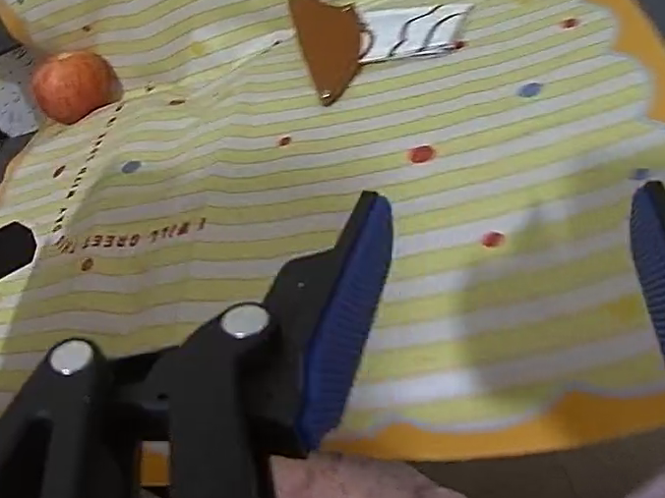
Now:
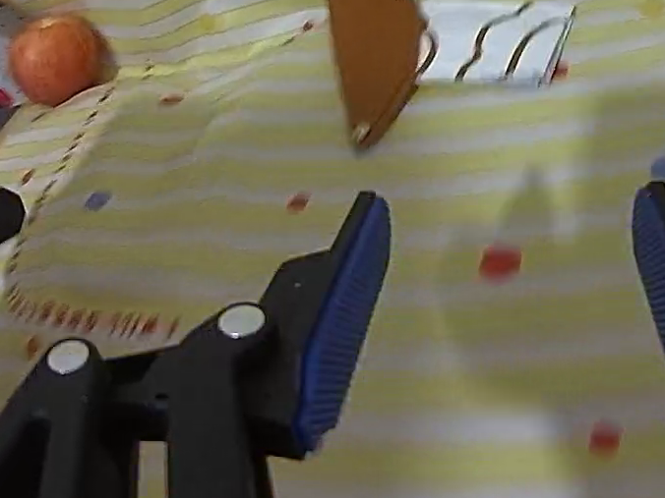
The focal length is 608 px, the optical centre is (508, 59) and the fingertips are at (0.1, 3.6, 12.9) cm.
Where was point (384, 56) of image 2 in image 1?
[338, 55]
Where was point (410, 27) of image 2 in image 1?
[355, 30]
